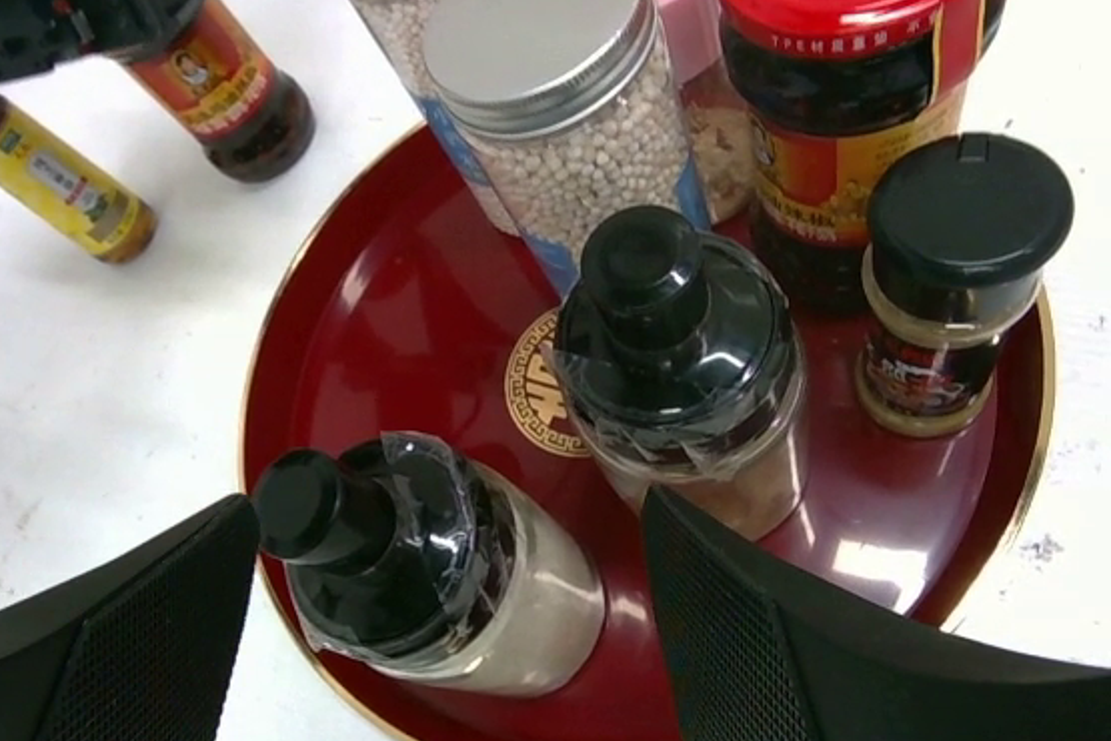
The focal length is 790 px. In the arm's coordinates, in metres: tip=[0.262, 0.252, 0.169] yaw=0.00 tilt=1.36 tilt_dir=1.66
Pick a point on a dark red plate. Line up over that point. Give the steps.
Dark red plate: pixel (431, 279)
Where the gripper would land: (633, 640)
Gap right in the picture ≈ -0.076 m
Gap up in the picture ≈ 0.169 m
Picture right, in the arm's axes = (cos(yaw), sin(yaw)) = (cos(0.00), sin(0.00)) = (1.000, 0.000)
Picture up, in the arm's axes = (-sin(yaw), cos(yaw)) = (0.000, 1.000)
Move = gap right × picture right + gap up × picture up = -0.076 × (1.000, 0.000) + 0.169 × (0.000, 1.000) = (-0.076, 0.169) m
Target = tip + move = (0.262, 0.252) + (-0.076, 0.169) = (0.186, 0.421) m
Distance to move = √((-0.076)² + 0.169²) = 0.185 m
Lined up before the move (within 0.02 m)? 0.185 ≥ 0.02, so no
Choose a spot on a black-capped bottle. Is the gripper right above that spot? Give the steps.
Black-capped bottle: pixel (431, 571)
Where the gripper would land: (633, 640)
Gap right in the picture ≈ -0.021 m
Gap up in the picture ≈ -0.001 m
Picture right, in the arm's axes = (cos(yaw), sin(yaw)) = (cos(0.00), sin(0.00)) = (1.000, 0.000)
Picture up, in the arm's axes = (-sin(yaw), cos(yaw)) = (0.000, 1.000)
Move = gap right × picture right + gap up × picture up = -0.021 × (1.000, 0.000) + (-0.001) × (0.000, 1.000) = (-0.021, -0.001) m
Target = tip + move = (0.262, 0.252) + (-0.021, -0.001) = (0.241, 0.251) m
Distance to move = √((-0.021)² + (-0.001)²) = 0.021 m
Lined up (within 0.02 m)? 0.021 ≥ 0.02, so no
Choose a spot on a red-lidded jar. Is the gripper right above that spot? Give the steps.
Red-lidded jar: pixel (861, 59)
Where the gripper would land: (633, 640)
Gap right in the picture ≈ 0.094 m
Gap up in the picture ≈ 0.100 m
Picture right, in the arm's axes = (cos(yaw), sin(yaw)) = (cos(0.00), sin(0.00)) = (1.000, 0.000)
Picture up, in the arm's axes = (-sin(yaw), cos(yaw)) = (0.000, 1.000)
Move = gap right × picture right + gap up × picture up = 0.094 × (1.000, 0.000) + 0.100 × (0.000, 1.000) = (0.094, 0.100) m
Target = tip + move = (0.262, 0.252) + (0.094, 0.100) = (0.356, 0.352) m
Distance to move = √(0.094² + 0.100²) = 0.137 m
Lined up (within 0.02 m)? 0.137 ≥ 0.02, so no
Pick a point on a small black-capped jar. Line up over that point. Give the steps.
Small black-capped jar: pixel (951, 279)
Where the gripper would land: (633, 640)
Gap right in the picture ≈ 0.103 m
Gap up in the picture ≈ 0.053 m
Picture right, in the arm's axes = (cos(yaw), sin(yaw)) = (cos(0.00), sin(0.00)) = (1.000, 0.000)
Picture up, in the arm's axes = (-sin(yaw), cos(yaw)) = (0.000, 1.000)
Move = gap right × picture right + gap up × picture up = 0.103 × (1.000, 0.000) + 0.053 × (0.000, 1.000) = (0.103, 0.053) m
Target = tip + move = (0.262, 0.252) + (0.103, 0.053) = (0.365, 0.305) m
Distance to move = √(0.103² + 0.053²) = 0.116 m
Lined up before the move (within 0.02 m)? 0.116 ≥ 0.02, so no
